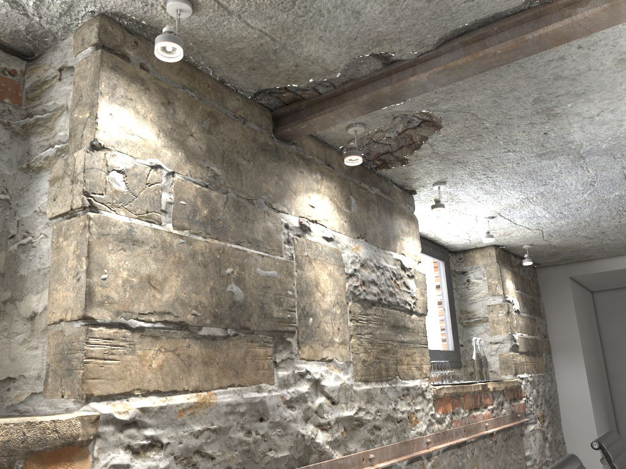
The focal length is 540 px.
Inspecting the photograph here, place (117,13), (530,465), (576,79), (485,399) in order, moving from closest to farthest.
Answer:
(117,13)
(576,79)
(485,399)
(530,465)

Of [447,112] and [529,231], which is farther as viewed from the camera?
[529,231]

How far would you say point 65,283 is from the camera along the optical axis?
4.42 ft

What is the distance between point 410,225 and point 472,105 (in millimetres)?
990

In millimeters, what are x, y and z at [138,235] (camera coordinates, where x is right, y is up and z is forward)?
(-468, -2, 1454)

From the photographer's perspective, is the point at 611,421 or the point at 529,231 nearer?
the point at 529,231

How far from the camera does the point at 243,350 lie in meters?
1.72

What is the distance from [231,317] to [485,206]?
7.42ft

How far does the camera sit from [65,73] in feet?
5.16

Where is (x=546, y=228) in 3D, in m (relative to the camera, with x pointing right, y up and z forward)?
(1.74, 0.05, 4.03)

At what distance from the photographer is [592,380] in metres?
5.32

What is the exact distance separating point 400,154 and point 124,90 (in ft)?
4.76

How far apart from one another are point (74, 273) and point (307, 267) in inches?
37.8

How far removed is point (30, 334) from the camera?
1404mm

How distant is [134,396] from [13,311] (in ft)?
1.38

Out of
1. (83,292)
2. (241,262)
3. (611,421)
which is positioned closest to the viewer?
(83,292)

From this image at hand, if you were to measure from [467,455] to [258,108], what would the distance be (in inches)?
88.8

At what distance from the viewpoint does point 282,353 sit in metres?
1.89

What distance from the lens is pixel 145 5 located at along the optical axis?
1511mm

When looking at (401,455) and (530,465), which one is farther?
(530,465)

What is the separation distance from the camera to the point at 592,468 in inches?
194

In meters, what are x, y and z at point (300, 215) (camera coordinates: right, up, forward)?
(-0.05, 0.08, 2.14)

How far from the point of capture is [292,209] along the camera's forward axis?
2096mm
